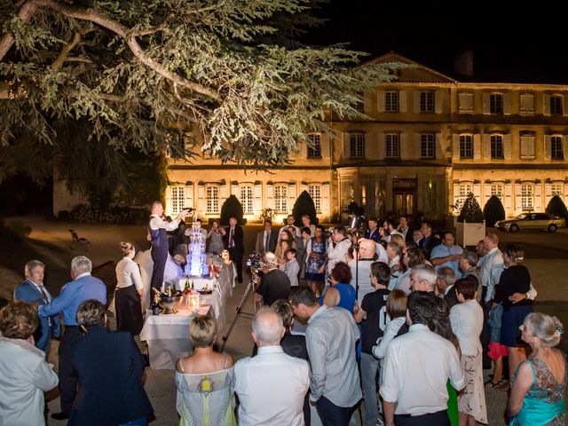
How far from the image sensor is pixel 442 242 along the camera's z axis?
11.9m

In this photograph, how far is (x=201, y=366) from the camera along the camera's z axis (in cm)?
430

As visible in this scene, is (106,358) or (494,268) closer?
(106,358)

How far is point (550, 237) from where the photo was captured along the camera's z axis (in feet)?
110

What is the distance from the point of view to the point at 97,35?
11.7 metres

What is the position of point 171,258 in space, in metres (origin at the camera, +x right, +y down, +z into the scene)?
(-2.00, 0.82, 10.32)

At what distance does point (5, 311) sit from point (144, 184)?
33.2 m

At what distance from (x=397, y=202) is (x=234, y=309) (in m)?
33.5

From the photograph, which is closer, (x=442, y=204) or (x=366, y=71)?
(x=366, y=71)

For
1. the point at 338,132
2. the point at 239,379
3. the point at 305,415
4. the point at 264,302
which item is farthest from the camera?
the point at 338,132

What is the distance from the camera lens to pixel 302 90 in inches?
367

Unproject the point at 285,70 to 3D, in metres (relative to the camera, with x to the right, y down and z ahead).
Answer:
(0.02, -2.23, 9.05)

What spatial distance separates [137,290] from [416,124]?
1510 inches

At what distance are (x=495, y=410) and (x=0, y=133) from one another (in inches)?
389

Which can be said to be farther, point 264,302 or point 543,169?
point 543,169

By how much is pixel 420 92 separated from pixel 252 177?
47.5 ft

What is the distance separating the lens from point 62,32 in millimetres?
11258

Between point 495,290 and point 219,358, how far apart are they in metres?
4.80

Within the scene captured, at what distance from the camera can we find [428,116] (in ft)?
146

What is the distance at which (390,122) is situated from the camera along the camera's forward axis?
44250 mm

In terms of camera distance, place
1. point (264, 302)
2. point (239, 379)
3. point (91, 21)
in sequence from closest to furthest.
point (239, 379) < point (264, 302) < point (91, 21)

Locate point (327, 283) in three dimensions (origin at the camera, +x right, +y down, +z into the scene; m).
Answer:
(0.79, 1.26, 10.34)

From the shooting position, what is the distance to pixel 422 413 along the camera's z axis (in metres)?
4.33
